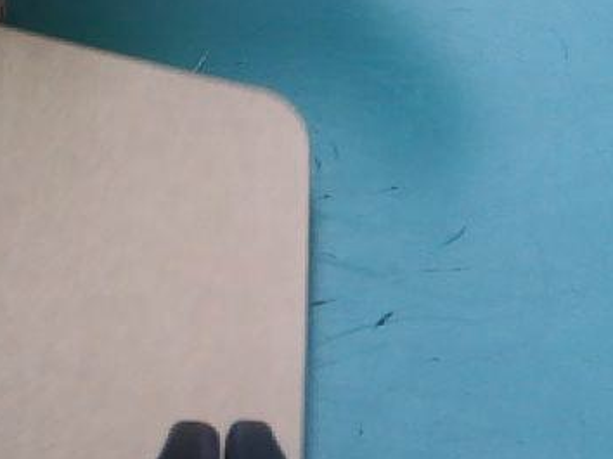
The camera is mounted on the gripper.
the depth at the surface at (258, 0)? 28.8 centimeters
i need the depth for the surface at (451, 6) 28.4 centimeters
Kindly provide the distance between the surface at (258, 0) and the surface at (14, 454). 16.5 centimeters
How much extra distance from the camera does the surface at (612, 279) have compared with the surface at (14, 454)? 3.2 centimeters
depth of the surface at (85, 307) 22.7 centimeters
